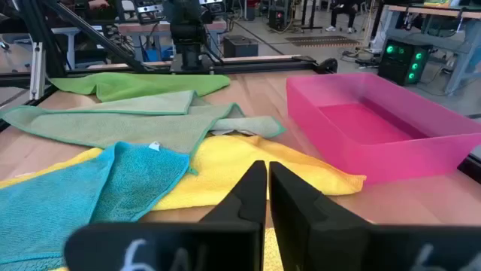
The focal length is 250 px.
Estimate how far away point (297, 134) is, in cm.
42.4
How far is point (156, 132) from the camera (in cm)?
39.6
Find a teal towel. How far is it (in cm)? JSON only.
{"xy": [109, 188], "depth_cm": 28.9}
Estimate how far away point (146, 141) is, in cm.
37.1
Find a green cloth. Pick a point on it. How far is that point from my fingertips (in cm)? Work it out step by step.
Where the fingertips would meet: at (263, 175), depth ≈ 10.9 cm
Green cloth: at (116, 86), depth ≈ 58.1 cm
Ahead = object depth − fingertip depth = 58.1 − 10.9 = 47.2 cm
Right of the fingertips ≈ -30.1 cm
Down from the fingertips ≈ -12.9 cm
Total distance = √(ahead² + right² + down²) = √(47.2² + (-30.1)² + (-12.9)²) = 57.4 cm
